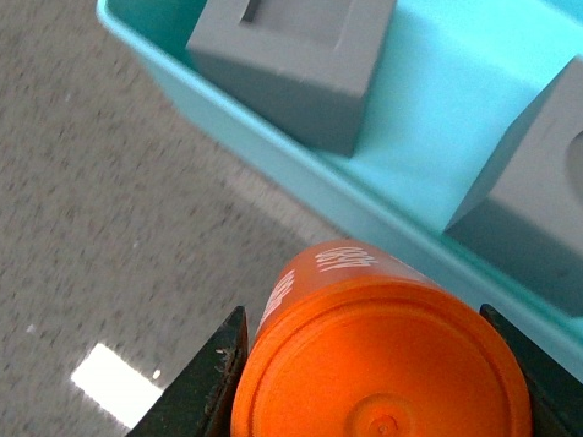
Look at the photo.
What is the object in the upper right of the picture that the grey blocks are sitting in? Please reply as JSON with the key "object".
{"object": "tray"}
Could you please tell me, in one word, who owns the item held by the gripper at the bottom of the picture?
Unknown
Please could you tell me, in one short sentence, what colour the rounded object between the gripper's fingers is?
The rounded object is orange.
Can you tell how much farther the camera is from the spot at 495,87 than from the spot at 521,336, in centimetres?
About 21.9 centimetres
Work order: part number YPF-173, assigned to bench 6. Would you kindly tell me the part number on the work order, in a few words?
Part number YPF-173
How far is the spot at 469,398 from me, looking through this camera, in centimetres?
About 7.1 centimetres
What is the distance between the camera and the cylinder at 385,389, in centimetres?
About 7.0 centimetres
